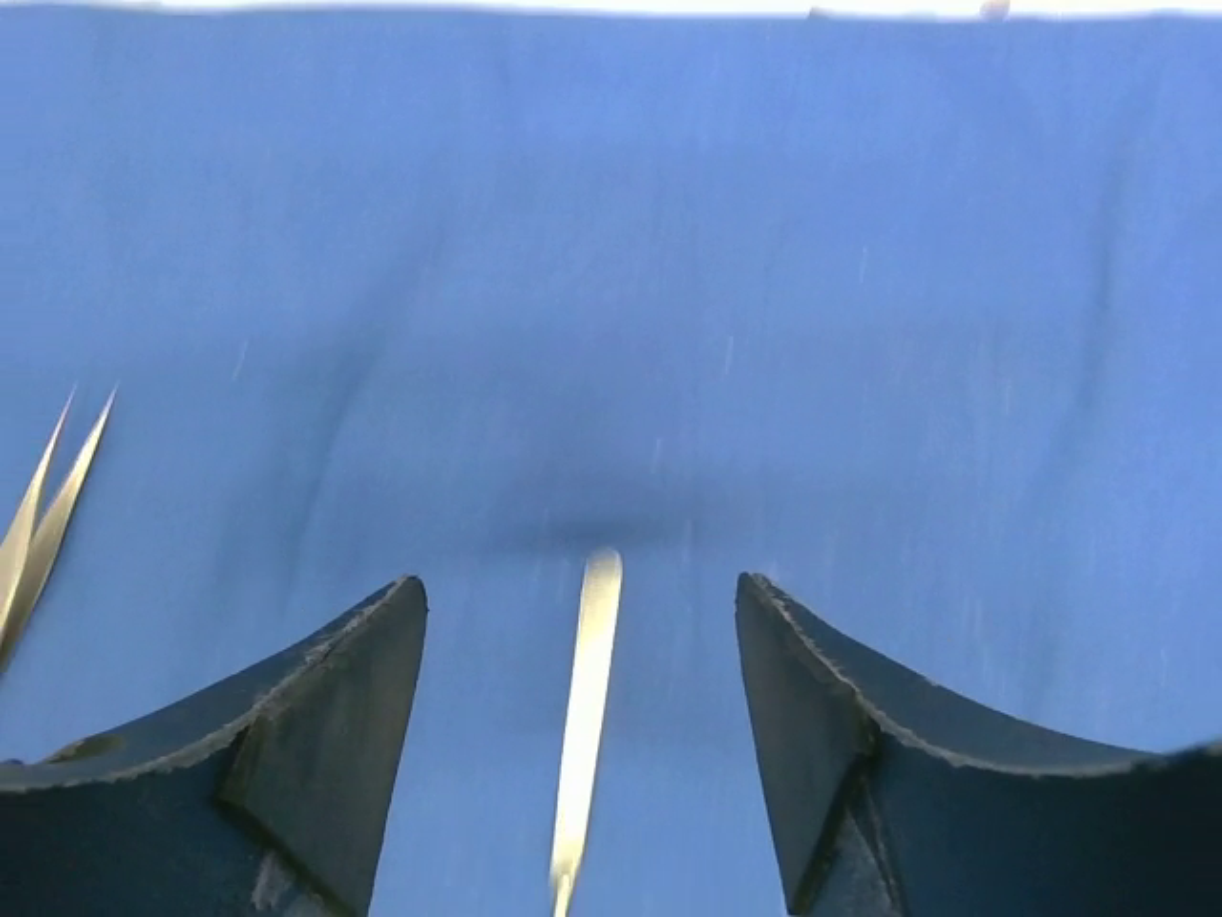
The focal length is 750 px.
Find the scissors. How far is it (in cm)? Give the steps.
Location: (31, 543)
Opposite edges: (15, 516), (63, 535)
Span in the image = √((63 - 15)² + (535 - 516)²) = 52 px
Physical span ≈ 1.4 cm
Depth = focal length · physical span / span in the image = 750 · 1.4 / 52 = 20.2 cm
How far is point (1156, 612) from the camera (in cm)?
23.5
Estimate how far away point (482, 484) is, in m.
0.216
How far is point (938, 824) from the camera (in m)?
0.059
